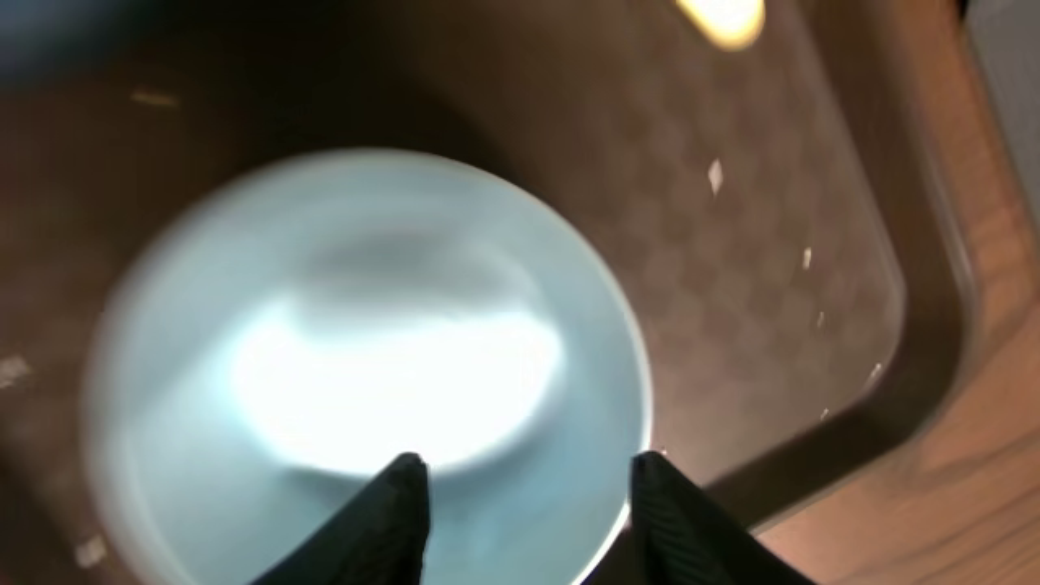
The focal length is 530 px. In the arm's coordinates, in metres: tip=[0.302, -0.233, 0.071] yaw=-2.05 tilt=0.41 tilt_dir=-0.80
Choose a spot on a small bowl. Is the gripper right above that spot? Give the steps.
Small bowl: at (374, 374)
Going straight down, the gripper lands at: (490, 383)
Gap right in the image ≈ -0.036 m
Gap up in the image ≈ 0.004 m
Image right, in the arm's axes = (cos(yaw), sin(yaw)) = (cos(-2.05), sin(-2.05)) = (-0.461, -0.887)
Image up, in the arm's axes = (-sin(yaw), cos(yaw)) = (0.887, -0.461)
Move = gap right × image right + gap up × image up = -0.036 × (-0.461, -0.887) + 0.004 × (0.887, -0.461) = (0.020, 0.030) m
Target = tip + move = (0.302, -0.233) + (0.020, 0.030) = (0.322, -0.203) m
Distance to move = √(0.020² + 0.030²) = 0.036 m
Lined up (within 0.02 m)? 0.036 ≥ 0.02, so no
